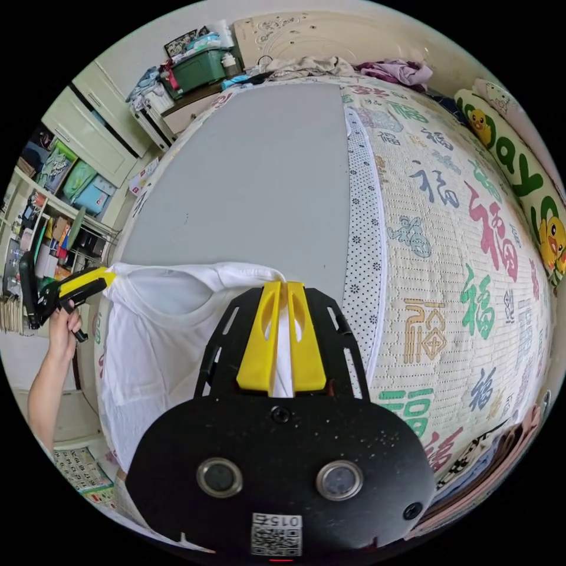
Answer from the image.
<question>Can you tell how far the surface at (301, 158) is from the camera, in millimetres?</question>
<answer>312 millimetres</answer>
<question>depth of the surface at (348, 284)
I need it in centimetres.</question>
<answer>24.2 centimetres</answer>
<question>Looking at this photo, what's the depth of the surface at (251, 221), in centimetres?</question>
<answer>29.0 centimetres</answer>
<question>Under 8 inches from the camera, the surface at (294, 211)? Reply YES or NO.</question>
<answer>NO</answer>
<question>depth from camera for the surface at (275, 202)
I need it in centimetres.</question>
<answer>29.2 centimetres</answer>
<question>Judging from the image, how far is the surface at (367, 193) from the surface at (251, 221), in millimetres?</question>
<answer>233 millimetres</answer>
